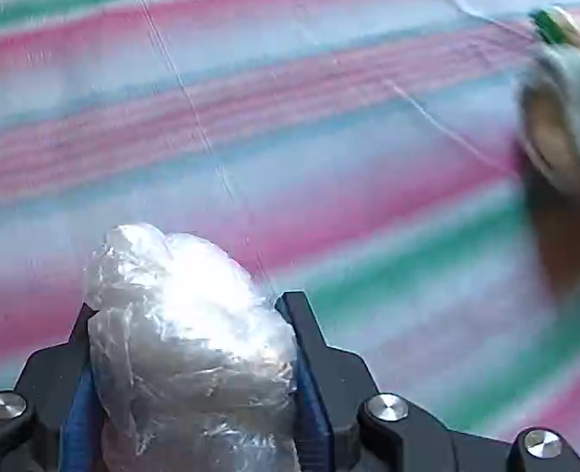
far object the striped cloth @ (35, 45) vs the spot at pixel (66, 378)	striped cloth @ (35, 45)
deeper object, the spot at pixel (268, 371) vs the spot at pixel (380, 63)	spot at pixel (380, 63)
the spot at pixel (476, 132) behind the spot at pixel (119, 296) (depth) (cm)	8.5
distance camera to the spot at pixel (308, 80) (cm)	17.5
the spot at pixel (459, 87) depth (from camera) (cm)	19.0
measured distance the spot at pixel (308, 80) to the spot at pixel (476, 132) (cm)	6.4
